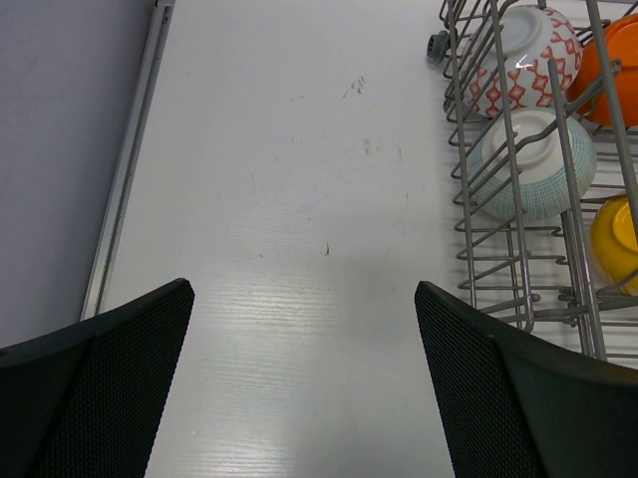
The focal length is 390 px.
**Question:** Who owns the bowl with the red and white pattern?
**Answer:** Can't tell from the photo

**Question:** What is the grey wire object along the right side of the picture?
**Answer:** A dish rack

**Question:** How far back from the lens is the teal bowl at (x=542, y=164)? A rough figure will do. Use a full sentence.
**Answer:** In this image, the depth of the teal bowl at (x=542, y=164) is roughly 13 inches.

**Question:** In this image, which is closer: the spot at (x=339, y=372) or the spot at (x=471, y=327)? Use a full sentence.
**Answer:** Comparing the spot at (x=339, y=372) and the spot at (x=471, y=327), the smaller distance from the camera belongs to the spot at (x=471, y=327).

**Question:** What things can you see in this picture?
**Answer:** I can see a wire rack holding several colourful bowls, a pale flat surface, a metal strip on the left and two dark gripper fingers.

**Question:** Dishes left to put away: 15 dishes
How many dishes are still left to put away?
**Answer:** There are 15 dishes left to put away.

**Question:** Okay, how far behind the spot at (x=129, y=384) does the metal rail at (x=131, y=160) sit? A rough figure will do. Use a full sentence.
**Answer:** Along the viewing axis, the metal rail at (x=131, y=160) lies beyond the spot at (x=129, y=384) by 14 inches.

